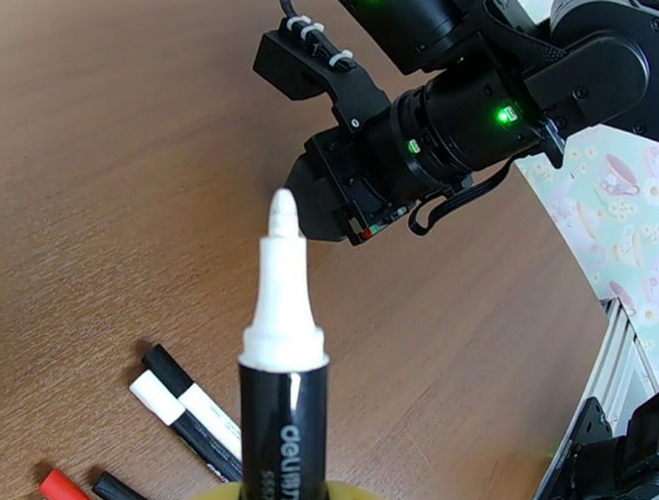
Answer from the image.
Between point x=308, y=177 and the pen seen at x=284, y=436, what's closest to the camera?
The pen seen at x=284, y=436
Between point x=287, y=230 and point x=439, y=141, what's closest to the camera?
Point x=287, y=230
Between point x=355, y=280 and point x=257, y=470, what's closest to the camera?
Point x=257, y=470
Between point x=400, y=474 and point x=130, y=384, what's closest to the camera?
Point x=130, y=384
